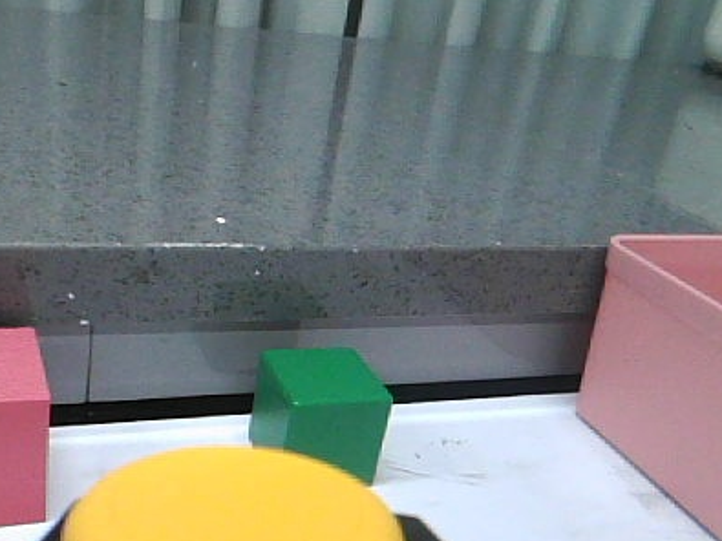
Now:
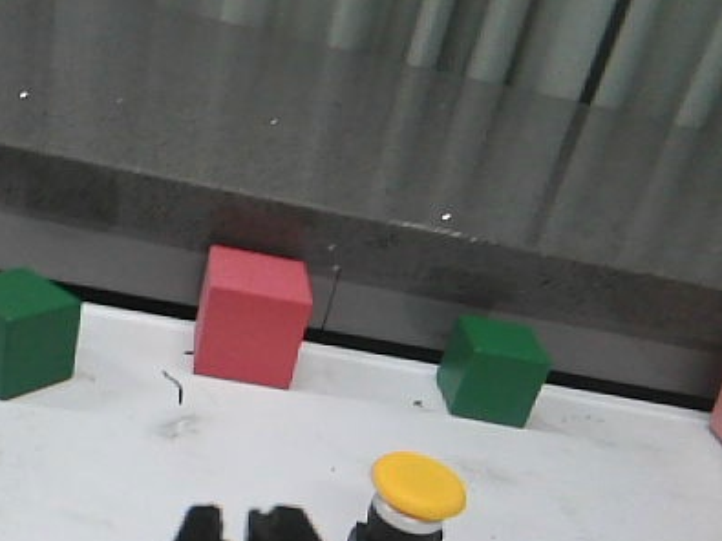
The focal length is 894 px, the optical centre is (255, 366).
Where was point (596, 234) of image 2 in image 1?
[407, 205]
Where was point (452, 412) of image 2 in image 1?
hidden
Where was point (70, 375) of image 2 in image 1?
out of view
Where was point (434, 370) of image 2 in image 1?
[245, 424]
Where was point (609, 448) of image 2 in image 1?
[481, 482]
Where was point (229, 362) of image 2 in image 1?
out of view
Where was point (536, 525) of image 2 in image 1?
out of view
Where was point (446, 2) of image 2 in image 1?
out of view
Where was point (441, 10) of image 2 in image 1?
out of view
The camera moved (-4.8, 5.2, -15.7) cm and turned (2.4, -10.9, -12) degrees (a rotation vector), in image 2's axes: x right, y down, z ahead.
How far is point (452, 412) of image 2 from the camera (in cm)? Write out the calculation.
In image 1: hidden, so can't triangulate
Depth by eye ~ 55.3 cm
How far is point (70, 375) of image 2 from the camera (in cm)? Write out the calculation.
In image 1: out of view, so can't triangulate
Depth by eye ~ 49.3 cm
